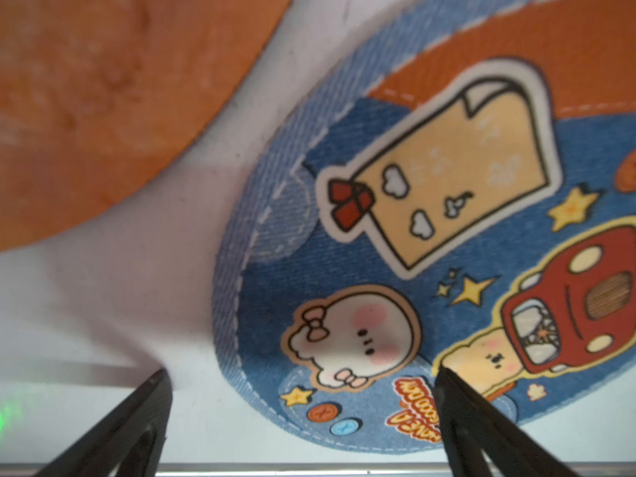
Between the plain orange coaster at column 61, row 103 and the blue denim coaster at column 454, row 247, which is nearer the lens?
The plain orange coaster.
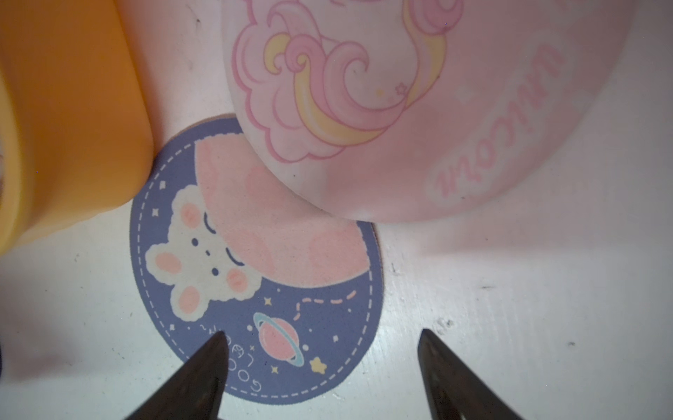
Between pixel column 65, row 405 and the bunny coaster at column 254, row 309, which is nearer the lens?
The bunny coaster at column 254, row 309.
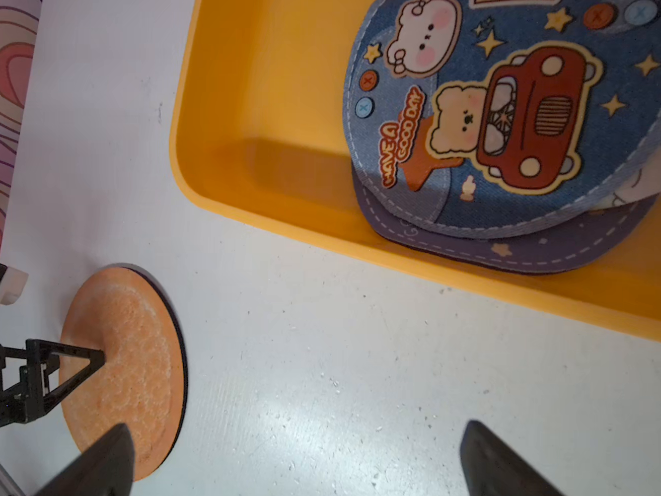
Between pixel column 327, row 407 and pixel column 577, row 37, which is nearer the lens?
Pixel column 577, row 37.
